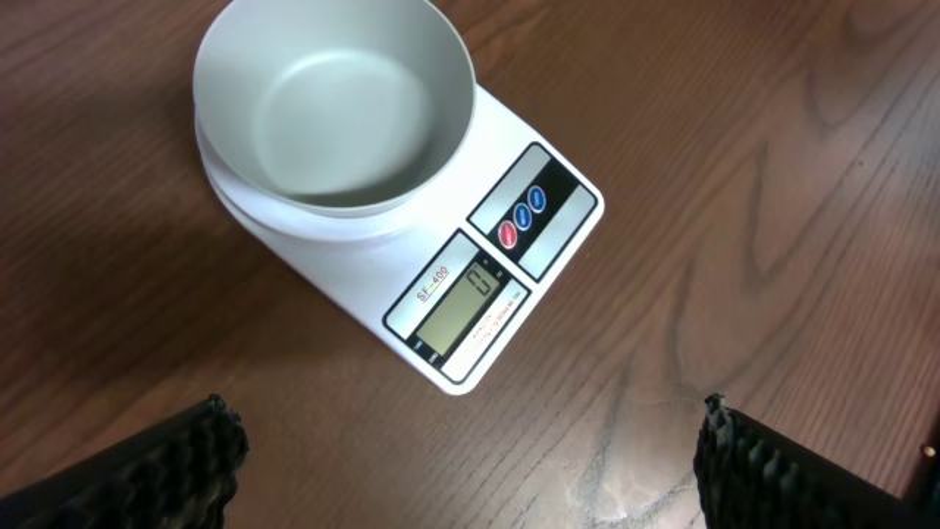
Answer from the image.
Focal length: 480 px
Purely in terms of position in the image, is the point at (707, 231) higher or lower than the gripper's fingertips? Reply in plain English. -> The point at (707, 231) is higher in the image.
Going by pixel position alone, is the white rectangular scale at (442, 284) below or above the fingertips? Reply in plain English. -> In the camera image, the white rectangular scale at (442, 284) is above the fingertips.
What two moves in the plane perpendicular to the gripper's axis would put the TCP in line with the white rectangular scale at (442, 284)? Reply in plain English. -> To line the gripper up with the white rectangular scale at (442, 284) in its own frame, it should move 1.7 cm left and 5.2 cm down.
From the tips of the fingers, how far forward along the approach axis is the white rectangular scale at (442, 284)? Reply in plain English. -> The gripper's remaining advance to be level with the white rectangular scale at (442, 284) is 15.9 cm.
